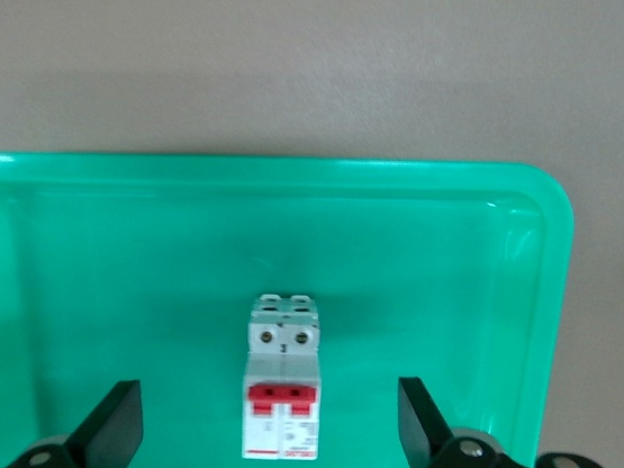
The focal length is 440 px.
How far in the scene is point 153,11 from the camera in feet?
0.722

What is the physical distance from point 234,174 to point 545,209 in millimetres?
159

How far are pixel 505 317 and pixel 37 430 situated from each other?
301mm

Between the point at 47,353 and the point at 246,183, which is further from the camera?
the point at 47,353

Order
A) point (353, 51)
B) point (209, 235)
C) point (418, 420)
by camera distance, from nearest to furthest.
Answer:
point (418, 420) < point (353, 51) < point (209, 235)

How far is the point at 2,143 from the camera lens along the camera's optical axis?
0.760 feet

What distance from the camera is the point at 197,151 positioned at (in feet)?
0.782

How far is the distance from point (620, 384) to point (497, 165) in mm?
180

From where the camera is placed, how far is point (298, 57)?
0.229 metres

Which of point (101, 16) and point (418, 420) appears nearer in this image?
point (418, 420)

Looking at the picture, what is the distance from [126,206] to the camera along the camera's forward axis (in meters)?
0.243

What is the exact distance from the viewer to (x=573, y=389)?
28.4 cm

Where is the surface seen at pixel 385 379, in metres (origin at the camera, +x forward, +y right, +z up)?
(0.277, 0.046, -0.092)

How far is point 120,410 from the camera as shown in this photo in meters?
0.131

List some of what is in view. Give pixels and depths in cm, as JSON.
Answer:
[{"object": "green tray", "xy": [16, 249], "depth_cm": 24.5}, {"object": "breaker", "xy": [286, 394], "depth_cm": 20.3}]

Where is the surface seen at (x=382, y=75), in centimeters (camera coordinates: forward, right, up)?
(23.3, 3.8, 8.5)

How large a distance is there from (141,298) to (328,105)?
0.157 metres

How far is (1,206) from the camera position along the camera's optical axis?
233 millimetres
